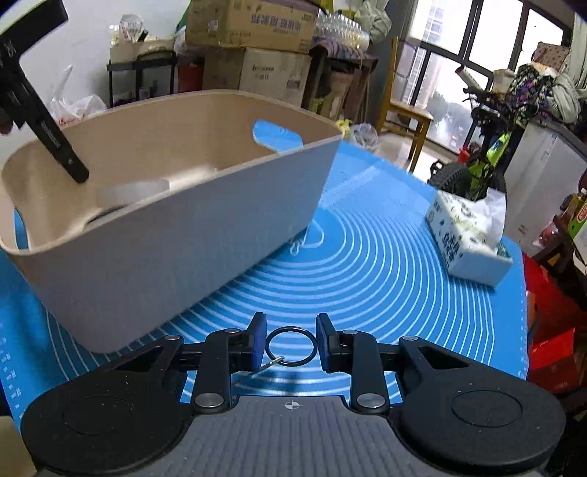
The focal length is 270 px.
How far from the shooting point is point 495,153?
0.79m

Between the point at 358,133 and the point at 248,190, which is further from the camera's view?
the point at 358,133

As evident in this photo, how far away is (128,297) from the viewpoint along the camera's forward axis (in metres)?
0.14

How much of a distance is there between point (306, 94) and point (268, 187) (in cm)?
121.8

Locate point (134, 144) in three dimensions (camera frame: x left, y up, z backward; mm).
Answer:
(183, 132, -261)

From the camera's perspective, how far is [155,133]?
0.903 feet

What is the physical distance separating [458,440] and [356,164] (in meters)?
0.51

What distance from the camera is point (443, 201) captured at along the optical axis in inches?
13.44

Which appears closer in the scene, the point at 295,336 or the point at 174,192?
the point at 174,192

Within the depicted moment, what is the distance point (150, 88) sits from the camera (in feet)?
3.22

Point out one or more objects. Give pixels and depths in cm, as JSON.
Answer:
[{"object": "wooden chair", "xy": [413, 111], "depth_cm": 156.4}, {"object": "tissue pack", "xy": [469, 235], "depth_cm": 28.3}, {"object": "blue baking mat", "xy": [367, 275], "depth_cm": 27.6}]

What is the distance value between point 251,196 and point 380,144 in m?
2.28

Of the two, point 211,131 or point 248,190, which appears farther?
point 211,131

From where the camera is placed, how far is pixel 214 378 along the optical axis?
0.217 feet

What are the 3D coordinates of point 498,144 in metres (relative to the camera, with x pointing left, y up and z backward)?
(-0.835, 0.463, -0.811)

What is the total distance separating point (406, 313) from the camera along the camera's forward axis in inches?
9.77

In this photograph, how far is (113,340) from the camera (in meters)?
0.15

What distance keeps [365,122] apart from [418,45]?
1298 mm
